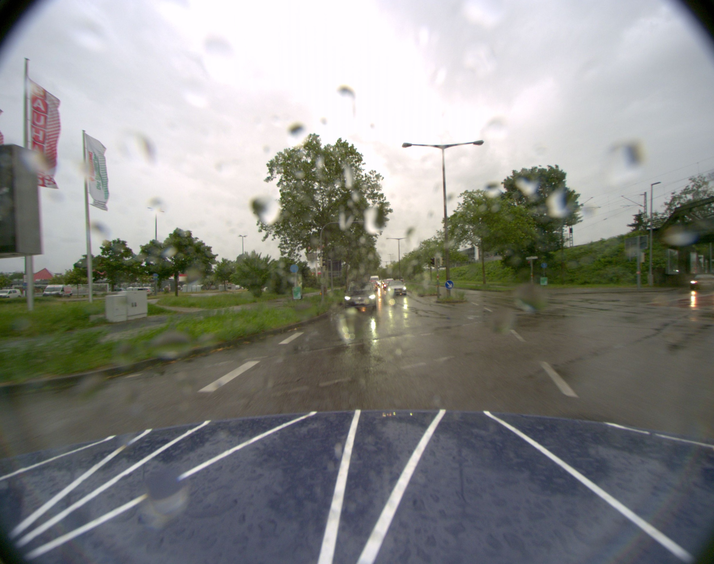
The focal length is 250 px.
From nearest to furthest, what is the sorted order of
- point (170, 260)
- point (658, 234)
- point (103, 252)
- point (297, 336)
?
1. point (297, 336)
2. point (170, 260)
3. point (658, 234)
4. point (103, 252)

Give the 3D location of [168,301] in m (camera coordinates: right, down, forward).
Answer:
(-14.51, 1.30, 19.22)

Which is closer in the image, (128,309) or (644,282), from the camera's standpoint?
(128,309)

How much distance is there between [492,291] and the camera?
2781 cm

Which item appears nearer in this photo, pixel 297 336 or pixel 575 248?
pixel 297 336

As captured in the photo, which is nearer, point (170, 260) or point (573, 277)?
point (170, 260)

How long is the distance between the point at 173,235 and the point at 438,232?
44.8m

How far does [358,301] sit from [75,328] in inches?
443

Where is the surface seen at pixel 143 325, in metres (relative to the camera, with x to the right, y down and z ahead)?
(-10.04, 1.92, 11.73)

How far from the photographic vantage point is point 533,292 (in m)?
24.4

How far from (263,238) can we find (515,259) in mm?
39021

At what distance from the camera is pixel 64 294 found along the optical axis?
43705 mm

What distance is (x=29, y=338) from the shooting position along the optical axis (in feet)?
26.9

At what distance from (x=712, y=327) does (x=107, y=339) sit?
16160mm

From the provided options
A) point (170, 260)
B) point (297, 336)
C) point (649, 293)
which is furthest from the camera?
point (170, 260)

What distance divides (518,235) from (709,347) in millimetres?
27064

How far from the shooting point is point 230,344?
672cm

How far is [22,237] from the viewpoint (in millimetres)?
6568

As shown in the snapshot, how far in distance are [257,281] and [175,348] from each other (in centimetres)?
1952

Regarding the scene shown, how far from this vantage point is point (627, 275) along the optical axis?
27.1 m

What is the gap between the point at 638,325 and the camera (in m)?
7.98

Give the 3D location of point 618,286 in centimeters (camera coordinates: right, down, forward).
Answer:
(2593, 18, 2502)

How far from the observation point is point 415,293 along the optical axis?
24.6 metres
